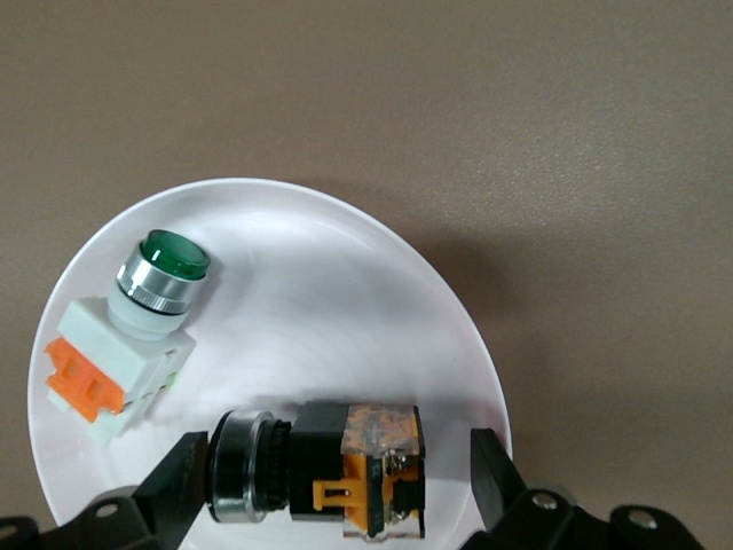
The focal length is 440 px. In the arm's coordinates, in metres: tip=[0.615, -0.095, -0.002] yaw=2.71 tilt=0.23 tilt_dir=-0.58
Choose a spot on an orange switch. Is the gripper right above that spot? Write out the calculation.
Orange switch: at (309, 465)
Going straight down, the gripper lands at: (340, 438)
Offset right in the image ≈ -0.001 m
Offset up in the image ≈ 0.004 m
Image right, in the arm's axes = (cos(yaw), sin(yaw)) = (cos(2.71), sin(2.71)) = (-0.908, 0.418)
Image up, in the arm's axes = (-sin(yaw), cos(yaw)) = (-0.418, -0.908)
Move = offset right × image right + offset up × image up = -0.001 × (-0.908, 0.418) + 0.004 × (-0.418, -0.908) = (-0.001, -0.004) m
Target = tip + move = (0.615, -0.095) + (-0.001, -0.004) = (0.614, -0.099) m
Distance to move = √((-0.001)² + (-0.004)²) = 0.004 m
Lined up (within 0.02 m)? 0.004 < 0.02, so yes
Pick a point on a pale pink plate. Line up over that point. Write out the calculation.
Pale pink plate: at (344, 287)
Going straight down, the gripper lands at: (340, 438)
Offset right in the image ≈ 0.002 m
Offset up in the image ≈ 0.056 m
Image right, in the arm's axes = (cos(yaw), sin(yaw)) = (cos(2.71), sin(2.71)) = (-0.908, 0.418)
Image up, in the arm's axes = (-sin(yaw), cos(yaw)) = (-0.418, -0.908)
Move = offset right × image right + offset up × image up = 0.002 × (-0.908, 0.418) + 0.056 × (-0.418, -0.908) = (-0.025, -0.050) m
Target = tip + move = (0.615, -0.095) + (-0.025, -0.050) = (0.590, -0.145) m
Distance to move = √((-0.025)² + (-0.050)²) = 0.056 m
Already lined up (within 0.02 m)? 0.056 ≥ 0.02, so no
